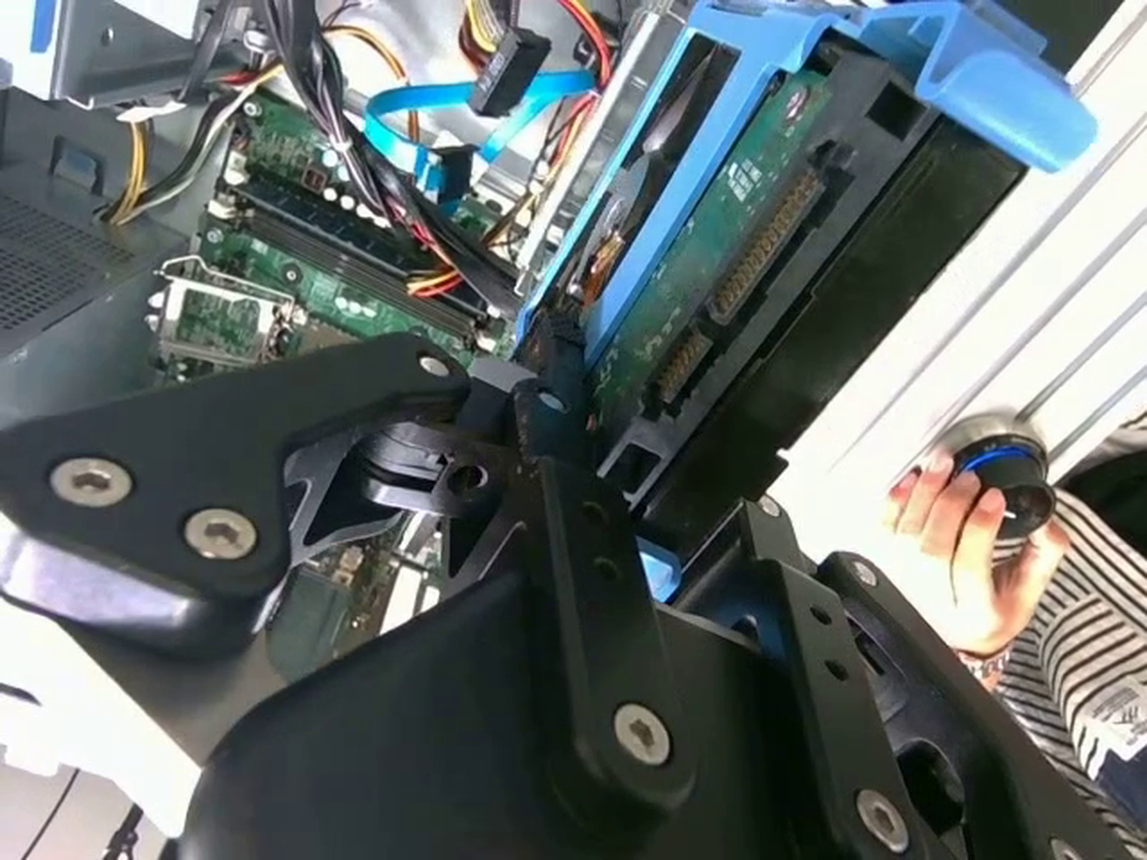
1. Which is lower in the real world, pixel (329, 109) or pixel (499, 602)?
pixel (329, 109)
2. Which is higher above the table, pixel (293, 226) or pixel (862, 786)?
pixel (862, 786)
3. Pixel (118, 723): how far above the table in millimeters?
349 mm
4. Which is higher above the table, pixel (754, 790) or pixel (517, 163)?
pixel (754, 790)
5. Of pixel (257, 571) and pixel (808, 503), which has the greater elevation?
pixel (257, 571)
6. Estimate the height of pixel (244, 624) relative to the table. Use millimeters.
342 mm
